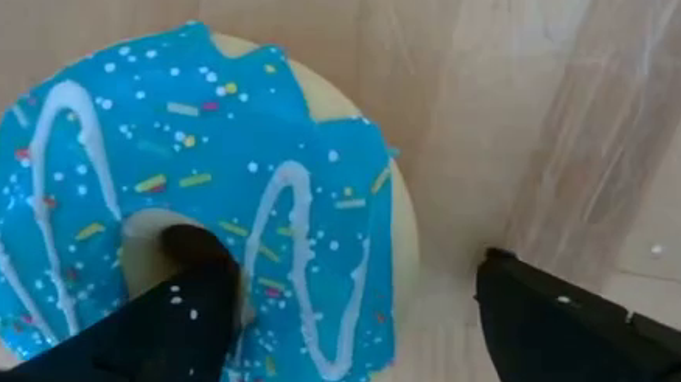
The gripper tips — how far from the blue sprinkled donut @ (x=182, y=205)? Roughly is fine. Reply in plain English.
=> It measures 5 cm.
